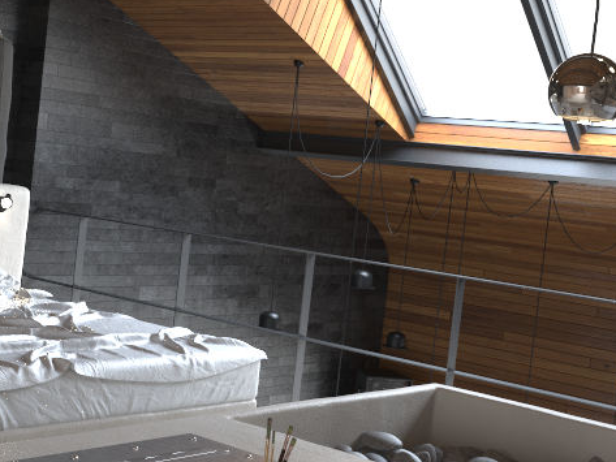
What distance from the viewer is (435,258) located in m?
11.1

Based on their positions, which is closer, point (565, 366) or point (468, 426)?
point (468, 426)

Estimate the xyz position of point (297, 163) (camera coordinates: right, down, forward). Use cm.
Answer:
(-9, -59, 1008)

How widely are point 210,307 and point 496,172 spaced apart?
2560 mm

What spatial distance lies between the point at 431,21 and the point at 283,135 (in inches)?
75.8

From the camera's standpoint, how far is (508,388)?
35.2ft

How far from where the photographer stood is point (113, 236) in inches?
330

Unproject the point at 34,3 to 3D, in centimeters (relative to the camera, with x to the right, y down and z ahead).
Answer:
(-186, -156, 772)

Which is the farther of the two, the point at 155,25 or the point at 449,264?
the point at 449,264

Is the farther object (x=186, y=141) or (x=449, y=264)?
(x=449, y=264)

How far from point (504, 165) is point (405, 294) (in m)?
3.22

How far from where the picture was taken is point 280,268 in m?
10.1

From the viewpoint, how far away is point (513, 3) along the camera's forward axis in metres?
7.61

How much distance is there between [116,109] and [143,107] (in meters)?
0.28

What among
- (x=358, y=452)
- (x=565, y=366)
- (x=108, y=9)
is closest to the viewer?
(x=358, y=452)

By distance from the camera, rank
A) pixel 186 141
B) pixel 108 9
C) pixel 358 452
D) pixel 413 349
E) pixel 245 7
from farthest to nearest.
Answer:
1. pixel 413 349
2. pixel 186 141
3. pixel 108 9
4. pixel 245 7
5. pixel 358 452

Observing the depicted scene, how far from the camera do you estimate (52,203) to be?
25.8 ft

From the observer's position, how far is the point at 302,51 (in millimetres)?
7863

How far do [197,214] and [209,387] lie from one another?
16.0 ft

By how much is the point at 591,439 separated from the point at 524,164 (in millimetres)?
4374

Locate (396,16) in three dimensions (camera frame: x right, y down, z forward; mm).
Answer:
(618, -1515, 8222)

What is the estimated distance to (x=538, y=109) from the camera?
27.2ft

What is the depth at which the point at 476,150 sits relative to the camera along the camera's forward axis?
854 centimetres
